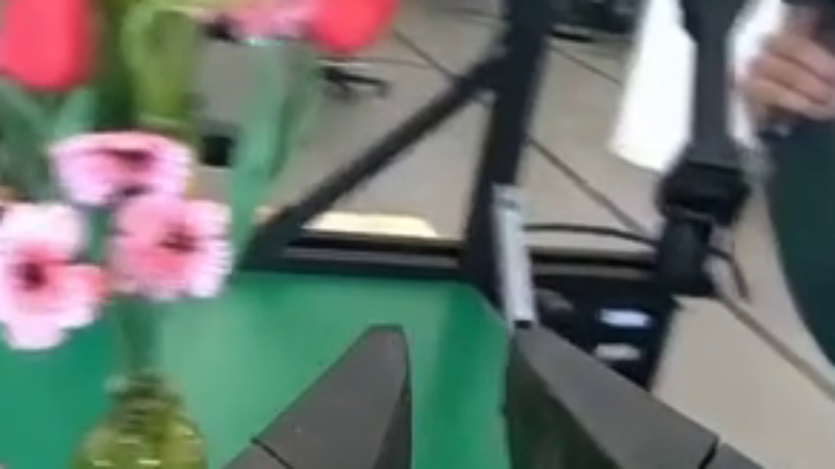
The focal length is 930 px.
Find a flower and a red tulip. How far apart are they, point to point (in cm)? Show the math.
Flower: pixel (170, 255), depth ≈ 24.5 cm
Red tulip: pixel (47, 7), depth ≈ 28.6 cm
Difference across the image ≈ 8.8 cm
Depth difference = 28.6 − 24.5 = 4.1 cm
Straight-line distance = √(difference across the image² + depth difference²) = √(8.8² + 4.1²) = 9.7 cm
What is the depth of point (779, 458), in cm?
238.4
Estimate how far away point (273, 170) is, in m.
0.39
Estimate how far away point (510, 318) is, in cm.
84.4
